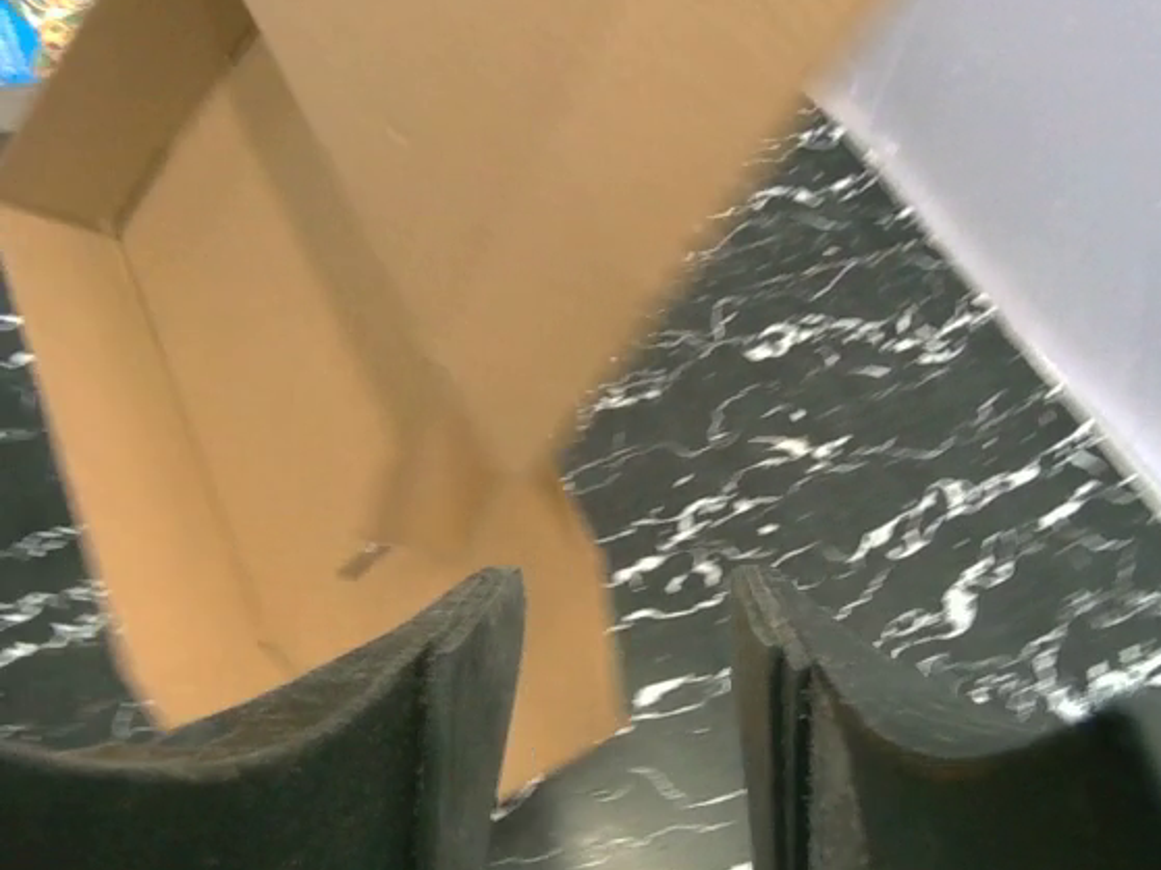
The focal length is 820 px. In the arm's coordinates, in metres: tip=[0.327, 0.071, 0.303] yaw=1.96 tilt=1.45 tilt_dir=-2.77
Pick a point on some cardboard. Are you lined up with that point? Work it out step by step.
Cardboard: pixel (347, 254)
Spot straight below the gripper: (568, 847)
Offset right in the image ≈ -0.109 m
Offset up in the image ≈ 0.208 m
Image right, in the arm's axes = (cos(yaw), sin(yaw)) = (cos(1.96), sin(1.96)) = (-0.379, 0.925)
Image up, in the arm's axes = (-sin(yaw), cos(yaw)) = (-0.925, -0.379)
Move = offset right * image right + offset up * image up = -0.109 * (-0.379, 0.925) + 0.208 * (-0.925, -0.379) = (-0.151, -0.180) m
Target = tip + move = (0.327, 0.071) + (-0.151, -0.180) = (0.176, -0.109) m
Distance to move = sqrt((-0.151)^2 + (-0.180)^2) = 0.235 m
Lined up (within 0.02 m)? 0.235 >= 0.02, so no
